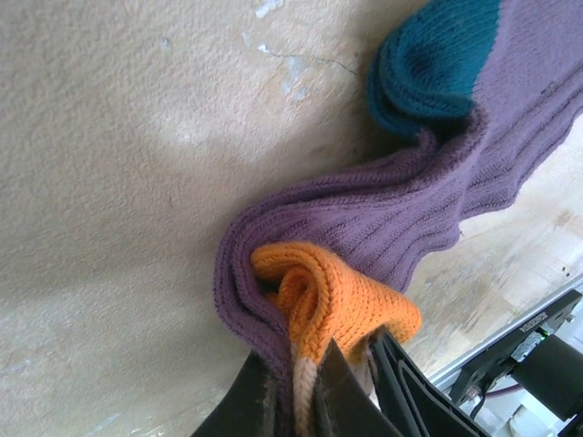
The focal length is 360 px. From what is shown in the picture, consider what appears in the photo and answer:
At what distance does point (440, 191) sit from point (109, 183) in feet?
0.297

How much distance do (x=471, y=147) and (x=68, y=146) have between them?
9.8 centimetres

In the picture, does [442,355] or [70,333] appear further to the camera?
[442,355]

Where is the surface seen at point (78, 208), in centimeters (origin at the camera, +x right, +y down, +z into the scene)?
(-4.4, -0.2, 7.4)

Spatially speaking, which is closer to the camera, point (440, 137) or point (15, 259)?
point (15, 259)

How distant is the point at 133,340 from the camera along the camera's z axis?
0.100 meters

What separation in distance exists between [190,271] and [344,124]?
0.195 ft

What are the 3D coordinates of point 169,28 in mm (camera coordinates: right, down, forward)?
(-22, -35, 66)

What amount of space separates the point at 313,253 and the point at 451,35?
0.069m

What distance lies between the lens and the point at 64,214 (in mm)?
73

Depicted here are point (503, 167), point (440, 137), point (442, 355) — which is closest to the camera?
point (440, 137)

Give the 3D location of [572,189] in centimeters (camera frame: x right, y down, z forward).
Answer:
(18.4, -1.7, 22.7)

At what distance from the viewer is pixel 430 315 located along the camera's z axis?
0.210 metres

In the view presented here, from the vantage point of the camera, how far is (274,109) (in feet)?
0.281

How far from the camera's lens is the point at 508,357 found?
350mm

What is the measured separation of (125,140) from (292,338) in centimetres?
5.4

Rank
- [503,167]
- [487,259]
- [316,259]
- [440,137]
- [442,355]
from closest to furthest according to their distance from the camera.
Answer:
[316,259], [440,137], [503,167], [487,259], [442,355]

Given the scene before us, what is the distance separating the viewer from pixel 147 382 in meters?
0.112

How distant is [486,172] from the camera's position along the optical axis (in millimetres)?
128

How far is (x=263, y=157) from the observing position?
91 millimetres

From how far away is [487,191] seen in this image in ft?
0.440

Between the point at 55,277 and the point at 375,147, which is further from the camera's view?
the point at 375,147
